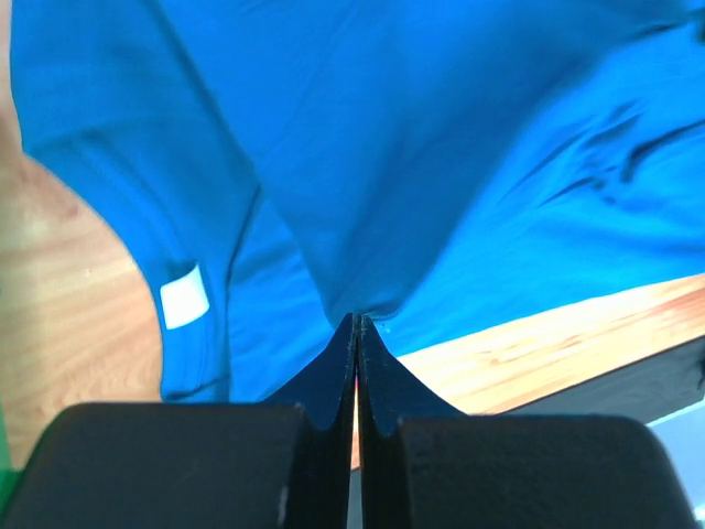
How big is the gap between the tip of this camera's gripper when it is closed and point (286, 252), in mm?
76

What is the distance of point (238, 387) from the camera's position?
238mm

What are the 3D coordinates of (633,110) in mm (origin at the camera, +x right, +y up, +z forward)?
(142, 81, 220)

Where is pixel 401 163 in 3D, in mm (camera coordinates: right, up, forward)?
(17, 42, 174)

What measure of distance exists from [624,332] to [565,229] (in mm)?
159

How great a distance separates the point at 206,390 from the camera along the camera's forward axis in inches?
9.78

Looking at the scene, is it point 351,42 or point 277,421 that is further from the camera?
point 351,42

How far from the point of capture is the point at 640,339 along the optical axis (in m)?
0.370

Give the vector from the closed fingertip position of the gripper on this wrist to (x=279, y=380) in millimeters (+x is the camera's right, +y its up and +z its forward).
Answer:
(-47, -47, 108)

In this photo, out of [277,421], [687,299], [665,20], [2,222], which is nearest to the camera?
[277,421]

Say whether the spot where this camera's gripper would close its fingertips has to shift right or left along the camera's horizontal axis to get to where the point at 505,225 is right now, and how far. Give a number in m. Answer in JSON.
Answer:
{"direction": "right", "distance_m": 0.082}

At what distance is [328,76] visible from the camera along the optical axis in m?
0.159

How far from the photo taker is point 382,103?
168mm

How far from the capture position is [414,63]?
0.546ft

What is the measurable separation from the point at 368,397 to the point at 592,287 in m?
0.259

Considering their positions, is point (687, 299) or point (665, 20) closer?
point (665, 20)

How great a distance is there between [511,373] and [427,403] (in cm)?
28.8

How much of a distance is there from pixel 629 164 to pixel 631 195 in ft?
0.069

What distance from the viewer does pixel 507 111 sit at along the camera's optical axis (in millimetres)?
179

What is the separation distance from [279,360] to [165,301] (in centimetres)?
8.0

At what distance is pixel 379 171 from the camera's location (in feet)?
0.566

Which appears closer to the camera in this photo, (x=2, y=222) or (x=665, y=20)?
(x=2, y=222)

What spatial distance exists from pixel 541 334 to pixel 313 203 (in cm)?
23.0

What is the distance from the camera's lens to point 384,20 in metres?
0.160

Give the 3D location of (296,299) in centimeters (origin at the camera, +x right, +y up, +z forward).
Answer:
(-3.3, -1.7, 22.7)

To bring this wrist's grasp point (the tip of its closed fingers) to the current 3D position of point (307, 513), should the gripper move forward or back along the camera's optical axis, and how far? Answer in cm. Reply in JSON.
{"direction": "back", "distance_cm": 10.9}

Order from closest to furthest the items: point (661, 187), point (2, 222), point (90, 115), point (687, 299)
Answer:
1. point (90, 115)
2. point (2, 222)
3. point (661, 187)
4. point (687, 299)
